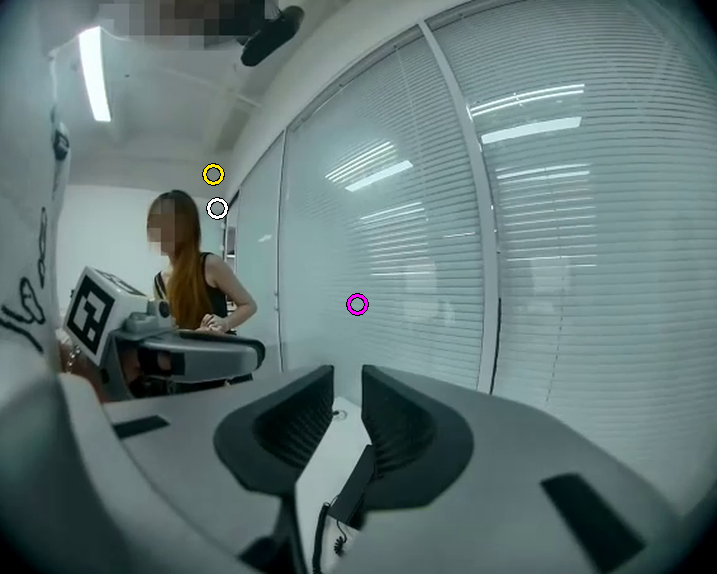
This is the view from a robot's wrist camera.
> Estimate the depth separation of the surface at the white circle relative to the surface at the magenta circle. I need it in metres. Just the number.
1.64
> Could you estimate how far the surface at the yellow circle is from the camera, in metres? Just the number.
2.28
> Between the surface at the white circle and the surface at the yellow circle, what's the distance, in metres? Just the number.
0.61
